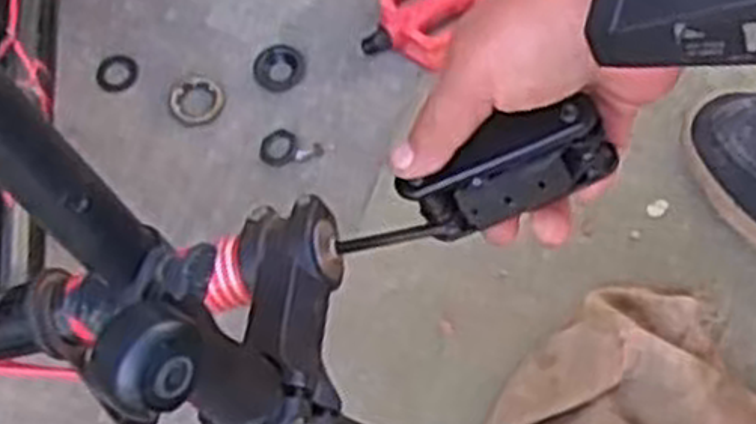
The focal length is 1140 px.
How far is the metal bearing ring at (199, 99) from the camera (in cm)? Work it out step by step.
Endpoints: (167, 101), (225, 101)
Actual size ≈ 4.1 cm
Size in the image = 225 - 167 = 58 px
Depth = focal length × actual size / size in the image = 1140 × 4.1 / 58 = 80.6 cm
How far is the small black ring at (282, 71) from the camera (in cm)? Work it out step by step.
Endpoints: (252, 68), (306, 68)
Actual size ≈ 3.8 cm
Size in the image = 306 - 252 = 54 px
Depth = focal length × actual size / size in the image = 1140 × 3.8 / 54 = 80.2 cm
